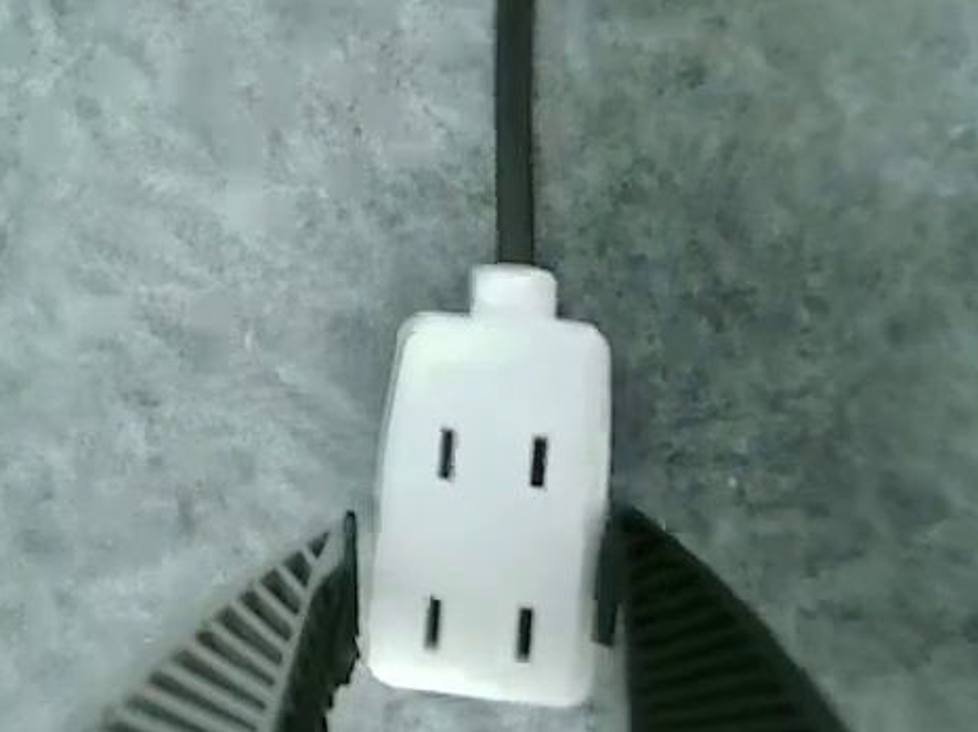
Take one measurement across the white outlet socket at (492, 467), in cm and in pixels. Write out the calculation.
True span ~ 5.6 cm
Endpoints: (469, 697), (513, 265)
Span in the image = sqrt((513 - 469)**2 + (697 - 265)**2) = 434 px
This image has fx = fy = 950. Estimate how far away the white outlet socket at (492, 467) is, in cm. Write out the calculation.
Depth = focal length * true span / span in the image = 950 * 5.6 / 434 = 12.3 cm
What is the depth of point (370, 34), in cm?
14.1
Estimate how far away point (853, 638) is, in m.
0.136
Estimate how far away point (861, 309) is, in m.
0.133
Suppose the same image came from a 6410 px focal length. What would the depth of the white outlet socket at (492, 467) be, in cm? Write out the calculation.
Depth = focal length * true span / span in the image = 6410 * 5.6 / 434 = 82.7 cm
